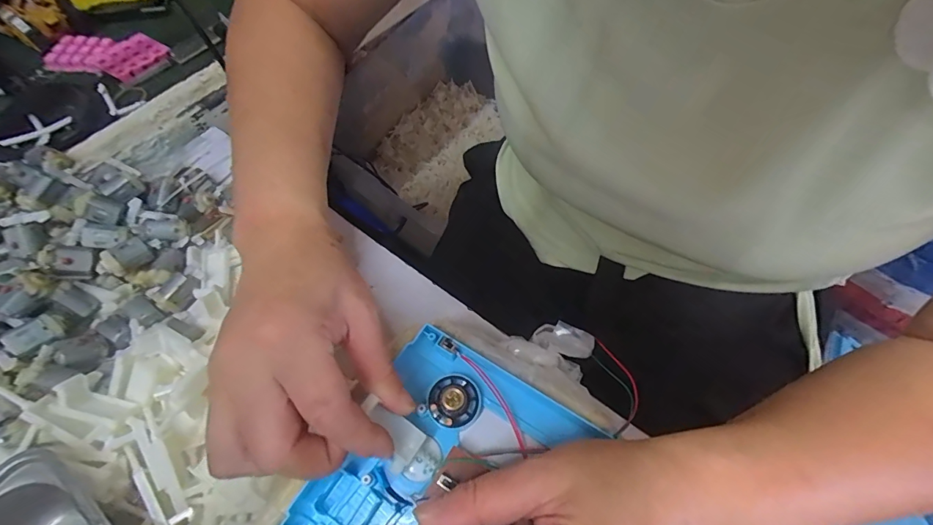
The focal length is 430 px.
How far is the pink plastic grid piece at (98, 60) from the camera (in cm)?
44.9
